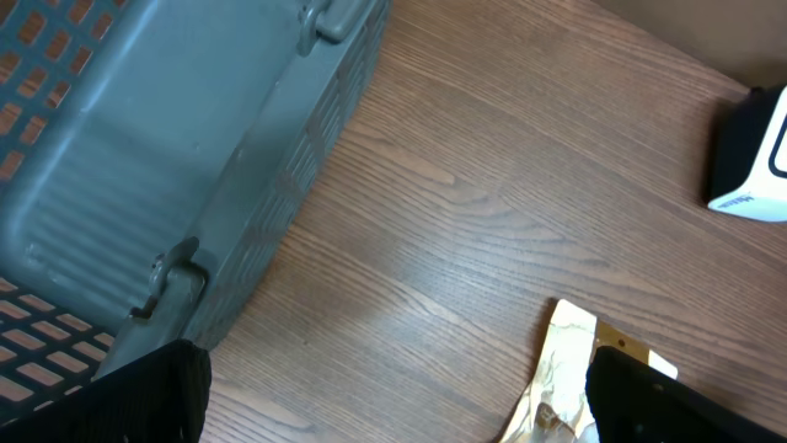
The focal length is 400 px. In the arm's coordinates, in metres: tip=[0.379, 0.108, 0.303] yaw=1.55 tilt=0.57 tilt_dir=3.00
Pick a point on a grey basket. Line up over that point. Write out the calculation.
Grey basket: at (178, 100)
Where the gripper would land: (368, 288)
Error right in the image: about -0.193 m
Error up in the image: about 0.184 m
Image right, in the arm's axes = (cos(yaw), sin(yaw)) = (cos(1.55), sin(1.55)) = (0.021, 1.000)
Image up, in the arm's axes = (-sin(yaw), cos(yaw)) = (-1.000, 0.021)
Move = error right * image right + error up * image up = -0.193 * (0.021, 1.000) + 0.184 * (-1.000, 0.021) = (-0.188, -0.189) m
New position = tip + move = (0.379, 0.108) + (-0.188, -0.189) = (0.191, -0.081) m
Length of the move = sqrt((-0.188)^2 + (-0.189)^2) = 0.267 m
Lined up before the move (within 0.02 m)? 0.267 >= 0.02, so no
